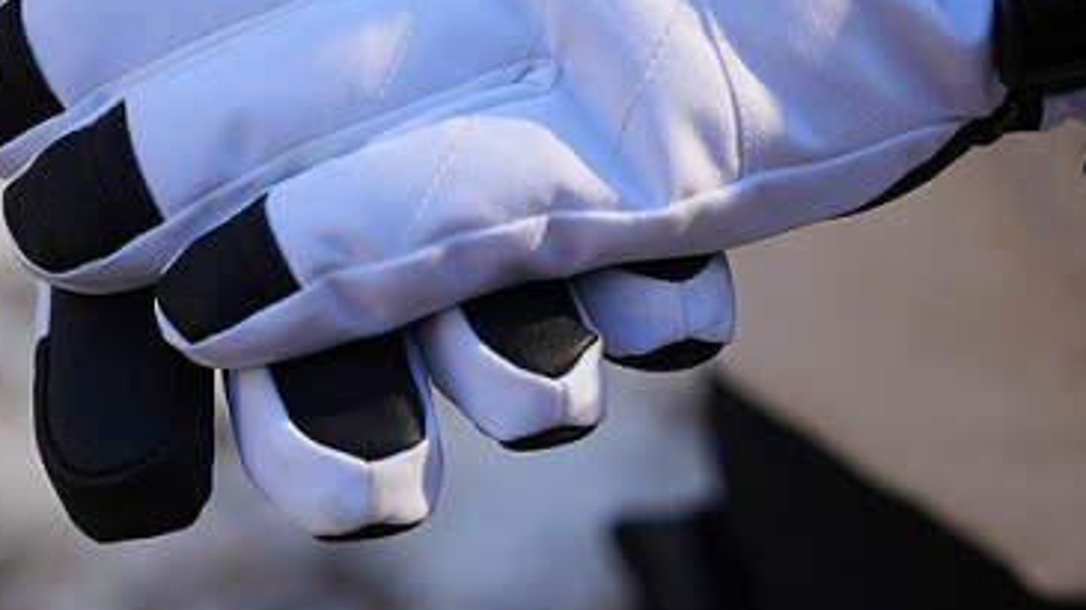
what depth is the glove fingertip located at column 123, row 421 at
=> The glove fingertip located at column 123, row 421 sits about 20.7 inches away.
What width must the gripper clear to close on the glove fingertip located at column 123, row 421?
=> About 1.2 inches.
